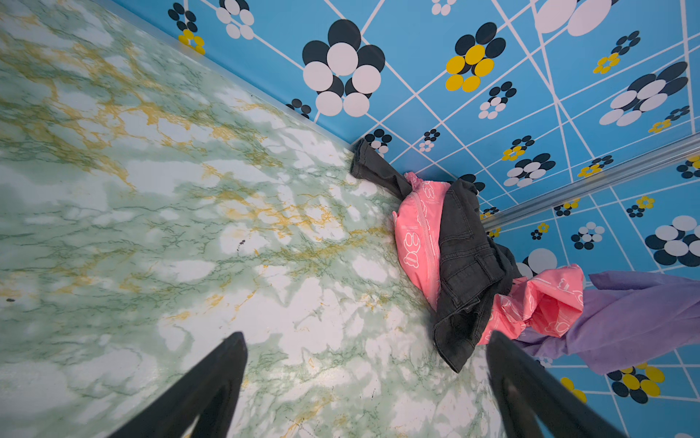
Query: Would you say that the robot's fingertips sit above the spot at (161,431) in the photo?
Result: Yes.
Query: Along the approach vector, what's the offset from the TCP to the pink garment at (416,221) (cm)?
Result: 39.0 cm or so.
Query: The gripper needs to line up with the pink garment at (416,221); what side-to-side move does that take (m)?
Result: 0.117 m to the right or so.
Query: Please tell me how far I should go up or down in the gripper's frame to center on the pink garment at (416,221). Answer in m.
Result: Move the gripper 0.179 m down.
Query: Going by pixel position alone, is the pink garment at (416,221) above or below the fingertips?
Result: In the 2D image, the pink garment at (416,221) is above the fingertips.
